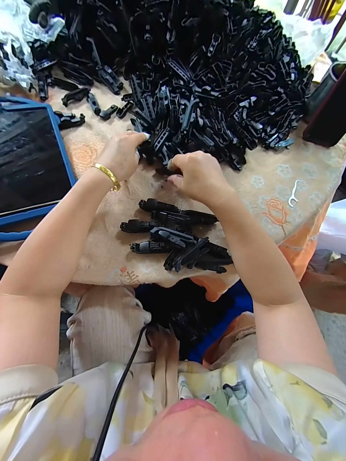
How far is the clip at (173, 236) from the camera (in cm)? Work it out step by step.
Opposite edges: (152, 229), (195, 244)
True span ≈ 7.3 cm
Apparent span = √((195 − 152)² + (244 − 229)²) = 46 px
Focal length ≈ 180 px
Distance from the camera = focal length × true span / apparent span = 180 × 7.3 / 46 = 28.6 cm
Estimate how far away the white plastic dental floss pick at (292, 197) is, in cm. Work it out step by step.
Opposite edges: (299, 180), (289, 206)
True span ≈ 5.7 cm
Apparent span = √((299 − 289)² + (206 − 180)²) = 28 px
Distance from the camera = focal length × true span / apparent span = 180 × 5.7 / 28 = 36.6 cm
